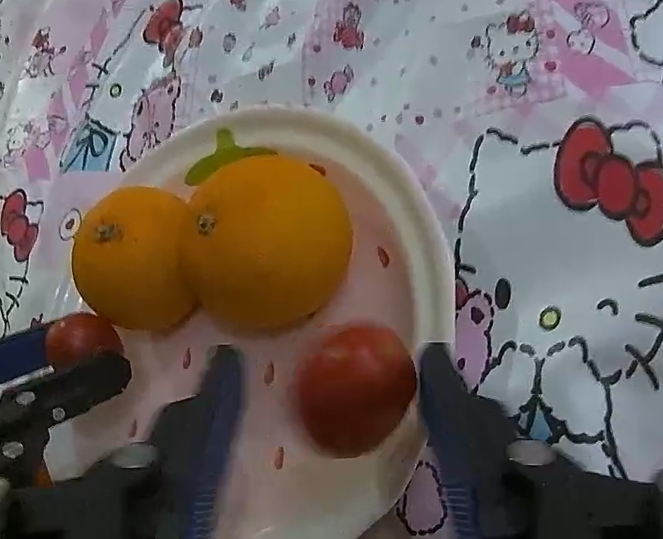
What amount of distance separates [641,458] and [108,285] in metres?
0.20

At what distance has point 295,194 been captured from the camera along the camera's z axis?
168mm

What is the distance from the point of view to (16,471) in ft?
0.36

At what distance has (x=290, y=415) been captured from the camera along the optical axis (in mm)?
185

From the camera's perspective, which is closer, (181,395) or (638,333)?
(638,333)

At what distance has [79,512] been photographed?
6.8 cm

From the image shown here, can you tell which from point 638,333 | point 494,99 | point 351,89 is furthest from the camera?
point 351,89

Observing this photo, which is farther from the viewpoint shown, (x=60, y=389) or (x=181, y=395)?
(x=181, y=395)

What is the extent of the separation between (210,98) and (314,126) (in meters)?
0.08

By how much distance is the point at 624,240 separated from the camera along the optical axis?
134 mm

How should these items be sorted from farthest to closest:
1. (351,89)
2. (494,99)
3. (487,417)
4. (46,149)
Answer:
(46,149), (351,89), (494,99), (487,417)

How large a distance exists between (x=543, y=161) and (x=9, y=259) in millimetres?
302

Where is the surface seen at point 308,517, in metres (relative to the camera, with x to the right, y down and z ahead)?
(-0.007, 0.082, 0.154)

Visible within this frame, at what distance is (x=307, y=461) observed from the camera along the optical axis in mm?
174

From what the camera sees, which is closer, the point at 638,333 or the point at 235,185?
the point at 638,333

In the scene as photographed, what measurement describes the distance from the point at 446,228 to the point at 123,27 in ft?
0.91

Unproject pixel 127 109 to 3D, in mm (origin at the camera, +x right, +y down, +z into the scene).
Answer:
(-122, -94, 277)

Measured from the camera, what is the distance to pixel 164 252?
7.54 inches

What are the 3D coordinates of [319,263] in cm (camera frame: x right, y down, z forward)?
(-0.4, -0.2, 16.8)

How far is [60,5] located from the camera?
343 millimetres

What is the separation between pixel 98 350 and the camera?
18.3 centimetres

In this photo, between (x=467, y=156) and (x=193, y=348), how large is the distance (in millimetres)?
138

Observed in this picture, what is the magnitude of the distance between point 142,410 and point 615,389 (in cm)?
19.0
